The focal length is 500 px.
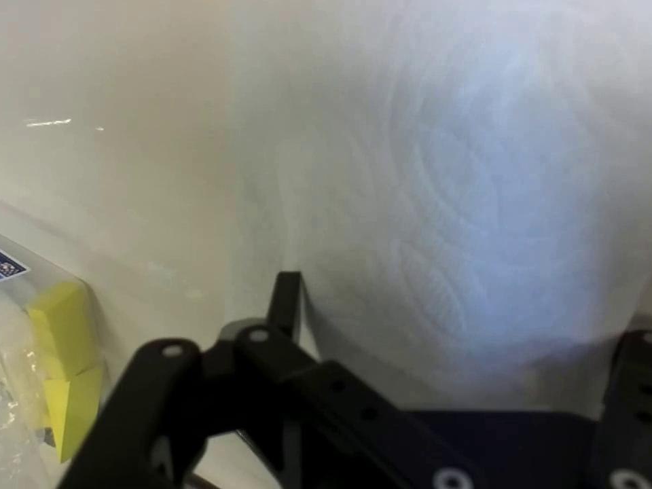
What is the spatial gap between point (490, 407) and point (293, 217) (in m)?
0.09

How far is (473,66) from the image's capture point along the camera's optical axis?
12.6 centimetres

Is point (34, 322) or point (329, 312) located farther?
point (34, 322)

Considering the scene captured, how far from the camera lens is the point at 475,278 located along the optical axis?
0.14m

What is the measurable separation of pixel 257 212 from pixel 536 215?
11.1 cm

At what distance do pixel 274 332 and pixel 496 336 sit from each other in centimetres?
6.6

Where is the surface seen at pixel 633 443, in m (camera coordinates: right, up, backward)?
(0.047, -0.030, -0.076)

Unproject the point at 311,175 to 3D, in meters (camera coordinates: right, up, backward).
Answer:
(-0.005, 0.023, -0.168)

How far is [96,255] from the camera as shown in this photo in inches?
11.75

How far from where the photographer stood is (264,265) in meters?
0.22

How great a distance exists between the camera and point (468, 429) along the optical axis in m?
0.09

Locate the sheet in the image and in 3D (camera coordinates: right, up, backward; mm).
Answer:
[499,177], at (46, 18, -132)

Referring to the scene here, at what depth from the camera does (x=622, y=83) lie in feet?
0.38

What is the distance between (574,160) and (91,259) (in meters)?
0.27

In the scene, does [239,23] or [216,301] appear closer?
[239,23]

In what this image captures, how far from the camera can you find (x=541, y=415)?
9.4cm

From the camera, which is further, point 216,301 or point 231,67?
point 216,301

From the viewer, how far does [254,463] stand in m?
0.31
